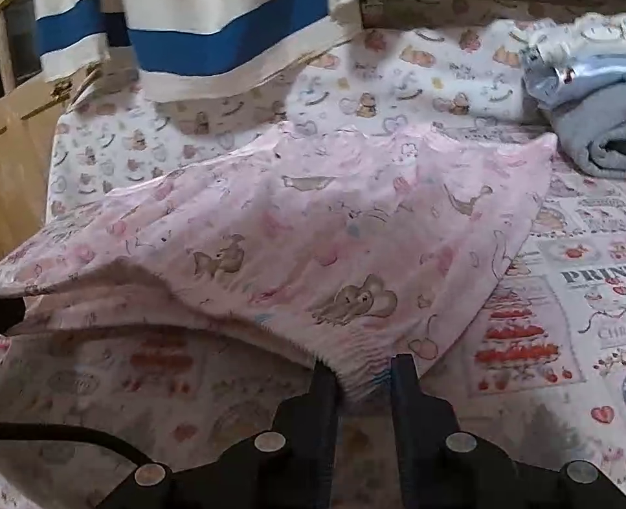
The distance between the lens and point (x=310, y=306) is 19 cm.
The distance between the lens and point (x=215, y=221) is 30 cm.
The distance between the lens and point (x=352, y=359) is 14 cm.
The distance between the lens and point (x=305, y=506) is 6 cm.
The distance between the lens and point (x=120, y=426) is 16 cm.
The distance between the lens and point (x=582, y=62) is 29 cm.
